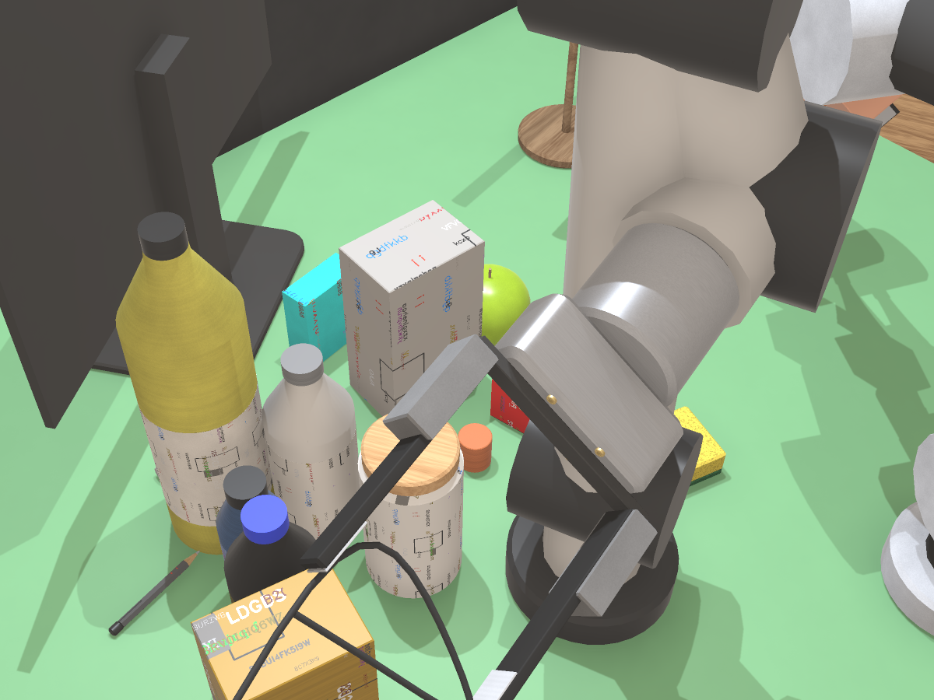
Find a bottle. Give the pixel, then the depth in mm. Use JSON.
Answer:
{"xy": [310, 440], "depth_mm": 867}

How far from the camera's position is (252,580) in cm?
78.2

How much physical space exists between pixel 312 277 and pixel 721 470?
1.306 feet

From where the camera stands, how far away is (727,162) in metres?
0.572

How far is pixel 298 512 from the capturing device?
93.0cm

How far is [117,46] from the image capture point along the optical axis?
910 millimetres

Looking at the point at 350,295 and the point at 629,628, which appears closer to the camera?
the point at 629,628

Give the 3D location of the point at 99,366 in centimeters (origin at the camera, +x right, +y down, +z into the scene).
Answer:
(-33.8, 1.5, 109.2)

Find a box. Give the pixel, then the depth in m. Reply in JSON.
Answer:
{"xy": [409, 299], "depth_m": 0.953}

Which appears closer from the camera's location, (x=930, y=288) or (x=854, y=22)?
(x=854, y=22)

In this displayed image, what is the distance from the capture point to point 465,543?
973mm

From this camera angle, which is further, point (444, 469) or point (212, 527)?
point (212, 527)

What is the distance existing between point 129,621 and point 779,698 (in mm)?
496

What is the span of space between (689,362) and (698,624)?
0.430m

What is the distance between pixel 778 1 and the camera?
49.3 centimetres

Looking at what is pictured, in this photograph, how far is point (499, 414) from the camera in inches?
41.59

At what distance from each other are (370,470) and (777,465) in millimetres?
392

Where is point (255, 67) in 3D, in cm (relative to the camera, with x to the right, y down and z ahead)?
(-21.6, -28.9, 121.4)

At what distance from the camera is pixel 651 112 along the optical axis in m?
0.558
